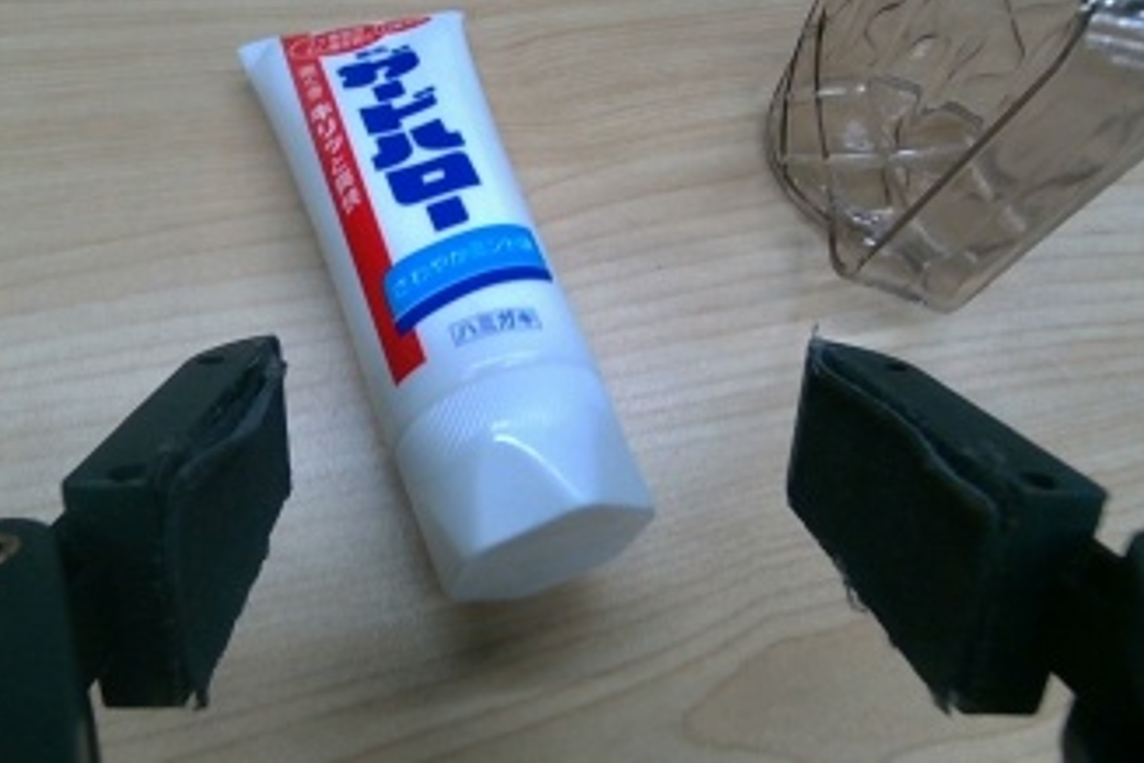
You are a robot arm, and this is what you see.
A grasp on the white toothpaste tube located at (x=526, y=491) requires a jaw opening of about 3.8 cm.
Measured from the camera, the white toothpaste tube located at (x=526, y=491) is 11.2 cm away.
